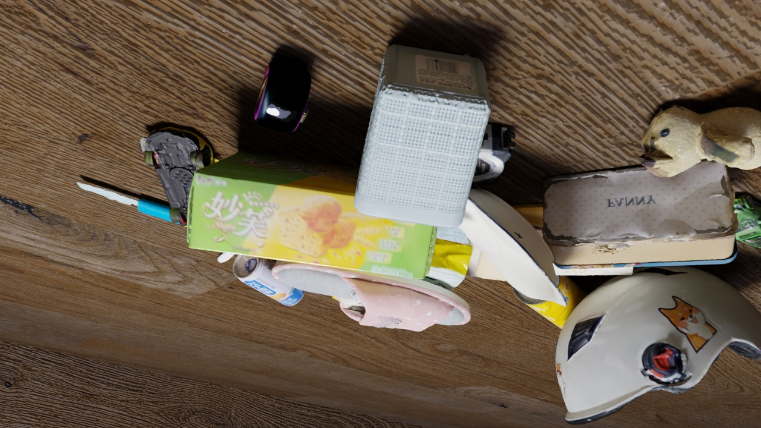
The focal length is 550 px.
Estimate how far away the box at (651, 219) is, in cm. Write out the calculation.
Endpoints: (542, 221), (734, 212)
Real size ≈ 18.9 cm
Size in the image = √((734 - 542)² + (221 - 212)²) = 192 px
Distance from the camera = focal length × real size / size in the image = 550 × 18.9 / 192 = 54.1 cm
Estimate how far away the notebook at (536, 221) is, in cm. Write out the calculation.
Endpoints: (470, 271), (635, 265)
Real size ≈ 20.4 cm
Size in the image = √((635 - 470)² + (271 - 265)²) = 165 px
Distance from the camera = focal length × real size / size in the image = 550 × 20.4 / 165 = 68.0 cm
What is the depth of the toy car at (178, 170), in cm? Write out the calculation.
Endpoints: (147, 136), (186, 223)
Real size ≈ 10.7 cm
Size in the image = √((186 - 147)² + (223 - 136)²) = 95 px
Distance from the camera = focal length × real size / size in the image = 550 × 10.7 / 95 = 61.9 cm
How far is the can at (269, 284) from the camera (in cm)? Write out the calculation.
Endpoints: (234, 259), (303, 297)
Real size ≈ 12.8 cm
Size in the image = √((303 - 234)² + (297 - 259)²) = 79 px
Distance from the camera = focal length × real size / size in the image = 550 × 12.8 / 79 = 89.1 cm
